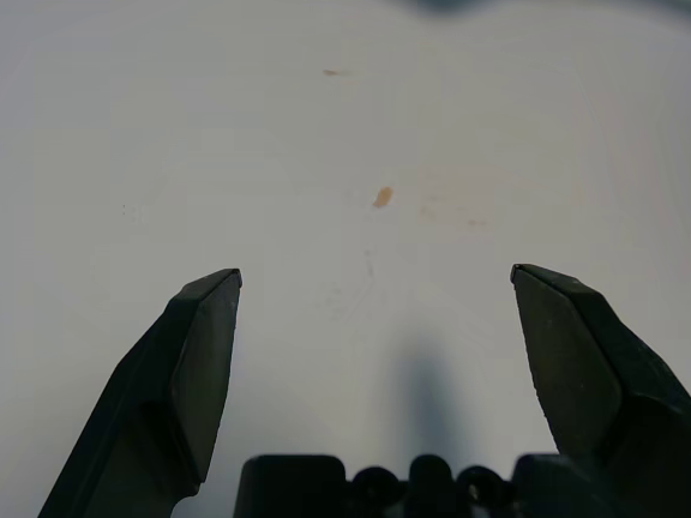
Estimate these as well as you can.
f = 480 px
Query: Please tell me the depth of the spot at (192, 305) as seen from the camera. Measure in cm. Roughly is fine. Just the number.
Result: 9
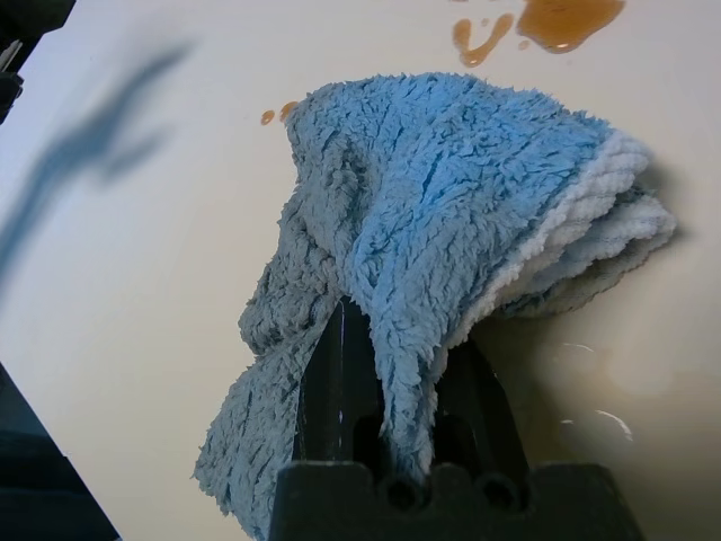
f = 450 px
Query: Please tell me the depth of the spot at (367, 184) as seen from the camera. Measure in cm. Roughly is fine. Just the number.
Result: 12
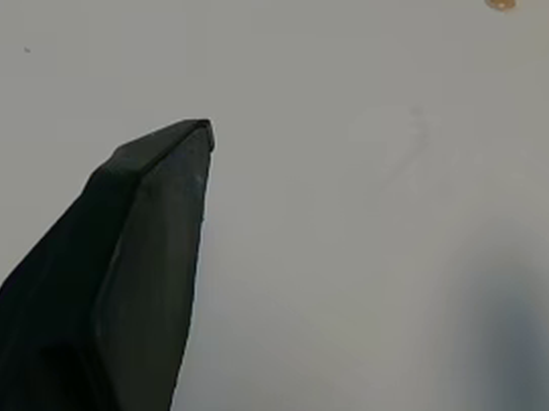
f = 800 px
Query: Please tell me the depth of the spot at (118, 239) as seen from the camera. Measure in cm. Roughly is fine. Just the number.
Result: 9
